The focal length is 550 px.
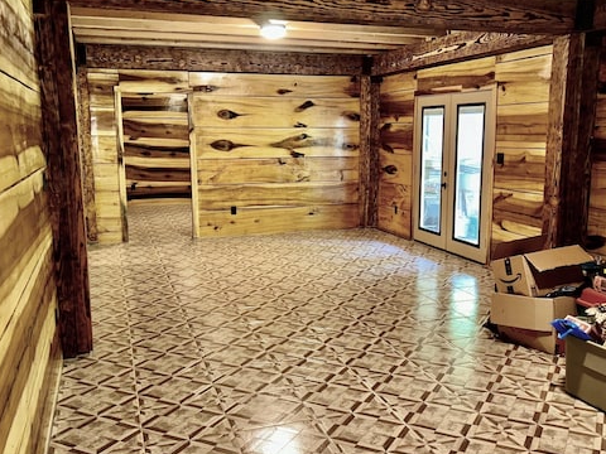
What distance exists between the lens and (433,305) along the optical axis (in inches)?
170

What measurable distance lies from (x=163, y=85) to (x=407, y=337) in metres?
4.61

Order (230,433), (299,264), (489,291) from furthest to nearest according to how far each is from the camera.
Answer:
(299,264) > (489,291) > (230,433)

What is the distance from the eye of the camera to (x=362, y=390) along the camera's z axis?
2.95 metres

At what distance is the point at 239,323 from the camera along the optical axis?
401cm

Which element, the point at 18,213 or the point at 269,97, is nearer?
the point at 18,213

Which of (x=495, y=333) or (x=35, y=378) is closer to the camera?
(x=35, y=378)

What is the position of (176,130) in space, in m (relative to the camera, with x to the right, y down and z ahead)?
(-2.26, -1.72, 9.89)

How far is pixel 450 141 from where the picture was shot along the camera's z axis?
5.97 m

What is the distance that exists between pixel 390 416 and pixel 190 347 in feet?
4.89

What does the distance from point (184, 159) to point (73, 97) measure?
6.92m

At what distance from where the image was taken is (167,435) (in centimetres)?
254

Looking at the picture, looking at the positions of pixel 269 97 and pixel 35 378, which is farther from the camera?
pixel 269 97

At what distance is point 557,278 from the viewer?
3565mm

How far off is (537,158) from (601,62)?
95 centimetres

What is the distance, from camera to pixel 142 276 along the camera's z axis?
535cm

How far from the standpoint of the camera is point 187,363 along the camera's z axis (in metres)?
3.34

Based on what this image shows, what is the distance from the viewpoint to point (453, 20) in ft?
12.2

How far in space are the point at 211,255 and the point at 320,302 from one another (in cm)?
211

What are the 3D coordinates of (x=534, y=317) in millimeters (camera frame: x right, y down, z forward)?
(1452, 565, 3385)

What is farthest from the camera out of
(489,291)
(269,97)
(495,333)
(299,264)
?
(269,97)

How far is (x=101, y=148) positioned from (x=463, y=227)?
14.4ft

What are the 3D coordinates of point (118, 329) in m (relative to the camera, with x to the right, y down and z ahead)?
(-1.30, 0.73, 3.93)
